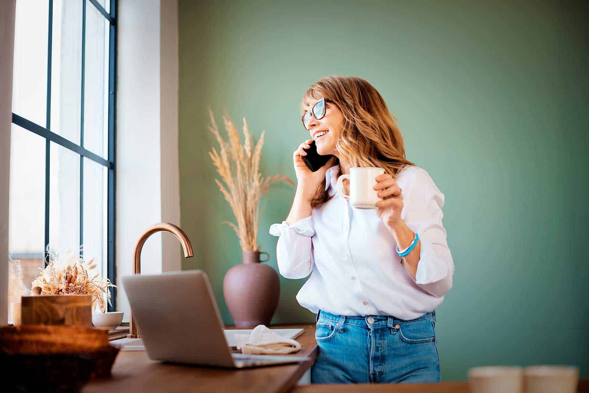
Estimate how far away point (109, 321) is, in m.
1.95
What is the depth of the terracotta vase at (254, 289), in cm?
271.3
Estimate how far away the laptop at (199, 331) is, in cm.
113.6
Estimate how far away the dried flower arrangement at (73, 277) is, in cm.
193.1
